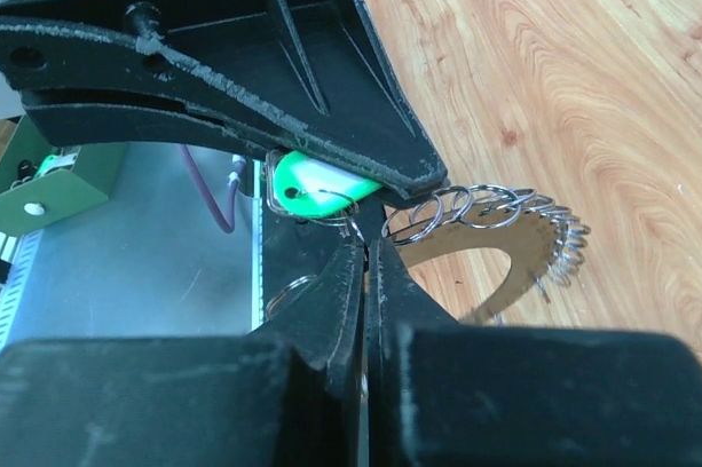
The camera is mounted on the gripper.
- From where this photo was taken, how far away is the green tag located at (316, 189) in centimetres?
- 14.2 cm
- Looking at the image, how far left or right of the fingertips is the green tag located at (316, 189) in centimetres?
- 0.9 cm left
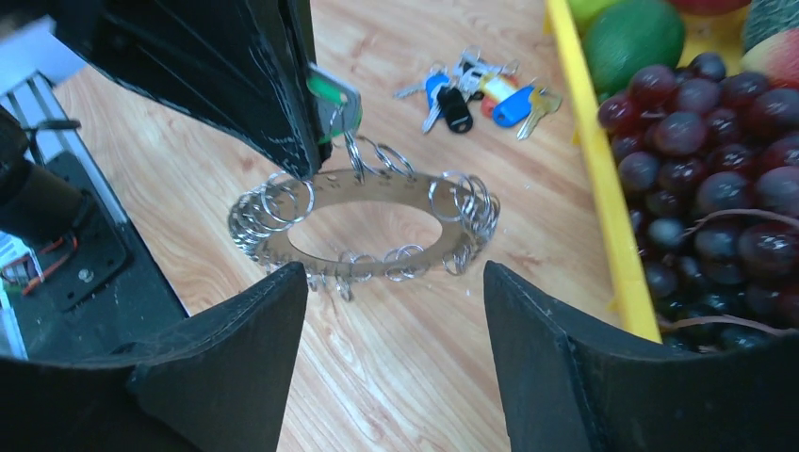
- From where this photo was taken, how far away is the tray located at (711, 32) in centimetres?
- 32.1 cm
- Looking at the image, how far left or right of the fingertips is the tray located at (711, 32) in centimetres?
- 25.9 cm right
